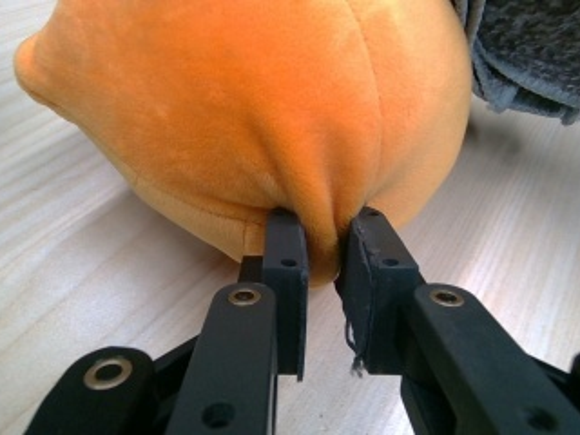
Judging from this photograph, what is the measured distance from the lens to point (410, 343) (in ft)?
0.24

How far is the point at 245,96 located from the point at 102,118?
0.04m

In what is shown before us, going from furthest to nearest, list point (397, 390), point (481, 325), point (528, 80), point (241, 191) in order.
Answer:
1. point (528, 80)
2. point (397, 390)
3. point (241, 191)
4. point (481, 325)

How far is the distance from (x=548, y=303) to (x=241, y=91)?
0.15 m

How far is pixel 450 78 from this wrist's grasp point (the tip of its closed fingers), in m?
0.07

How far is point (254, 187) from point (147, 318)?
66 mm

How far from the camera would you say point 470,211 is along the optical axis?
0.611ft

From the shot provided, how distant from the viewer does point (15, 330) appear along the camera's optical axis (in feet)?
0.40

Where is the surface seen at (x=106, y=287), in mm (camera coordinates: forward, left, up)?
(134, 63, -24)

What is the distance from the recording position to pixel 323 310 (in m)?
0.14

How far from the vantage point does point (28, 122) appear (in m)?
0.17

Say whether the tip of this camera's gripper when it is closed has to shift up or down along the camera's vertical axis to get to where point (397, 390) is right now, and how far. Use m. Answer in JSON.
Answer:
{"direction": "down", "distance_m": 0.049}

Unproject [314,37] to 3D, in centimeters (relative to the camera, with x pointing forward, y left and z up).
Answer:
(9.7, -0.6, 4.4)

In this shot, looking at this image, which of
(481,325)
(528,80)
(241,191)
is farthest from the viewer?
(528,80)

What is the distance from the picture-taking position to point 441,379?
0.190 feet

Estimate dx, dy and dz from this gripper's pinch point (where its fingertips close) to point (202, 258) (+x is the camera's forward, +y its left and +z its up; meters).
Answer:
(0.034, 0.042, -0.008)

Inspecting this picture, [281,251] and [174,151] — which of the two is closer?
[281,251]

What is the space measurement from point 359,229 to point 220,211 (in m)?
0.04

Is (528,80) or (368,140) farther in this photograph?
(528,80)

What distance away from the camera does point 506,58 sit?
0.17m

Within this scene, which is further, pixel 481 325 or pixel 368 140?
pixel 368 140

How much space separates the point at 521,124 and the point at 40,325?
0.27 metres

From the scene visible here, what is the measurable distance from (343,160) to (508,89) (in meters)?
0.13

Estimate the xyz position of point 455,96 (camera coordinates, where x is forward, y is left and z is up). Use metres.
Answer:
(0.127, -0.054, 0.039)

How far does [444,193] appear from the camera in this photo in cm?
19.2

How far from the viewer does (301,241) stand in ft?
0.28

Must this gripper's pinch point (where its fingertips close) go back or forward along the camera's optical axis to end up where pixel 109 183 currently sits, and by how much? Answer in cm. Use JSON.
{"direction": "forward", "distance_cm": 4.7}
